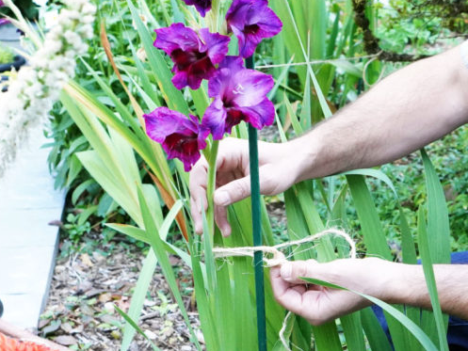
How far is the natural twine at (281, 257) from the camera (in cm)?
113.7
